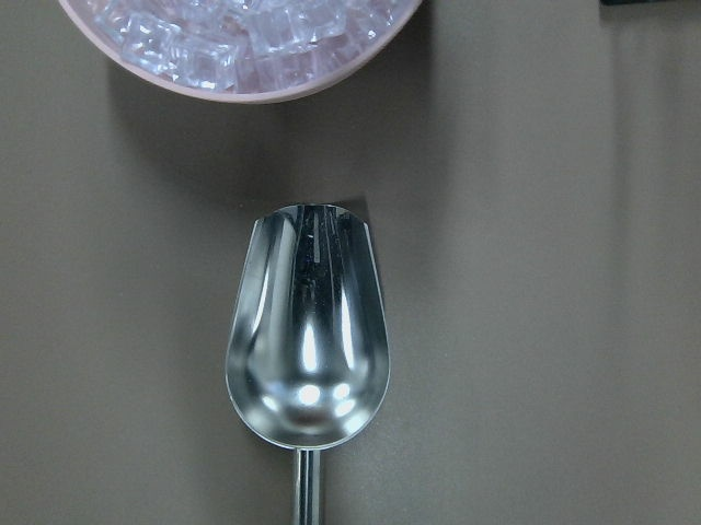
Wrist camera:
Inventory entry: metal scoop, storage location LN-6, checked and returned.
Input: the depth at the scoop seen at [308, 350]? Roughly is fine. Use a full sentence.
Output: The camera is separated from the scoop seen at [308, 350] by 299 mm.
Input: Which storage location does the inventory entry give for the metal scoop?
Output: The entry gives the storage location as LN-6.
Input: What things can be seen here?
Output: A metal scoop, a pale pink round container, clear cubes, a grey surface and part of a black object.
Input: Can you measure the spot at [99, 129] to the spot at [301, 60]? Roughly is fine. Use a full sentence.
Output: The 3D distance between the spot at [99, 129] and the spot at [301, 60] comes to 155 mm.
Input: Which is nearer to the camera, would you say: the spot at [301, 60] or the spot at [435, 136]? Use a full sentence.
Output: Of the two, the spot at [301, 60] and the spot at [435, 136], the one nearest the camera is the spot at [301, 60].
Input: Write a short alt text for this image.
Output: Metal scoop on a grey surface near a pink container of clear cubes.
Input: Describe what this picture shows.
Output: A shiny metal scoop lies on a plain grey surface, with part of a pale pink round container of clear, ice-like cubes above it and the edge of a black object in the top right corner.
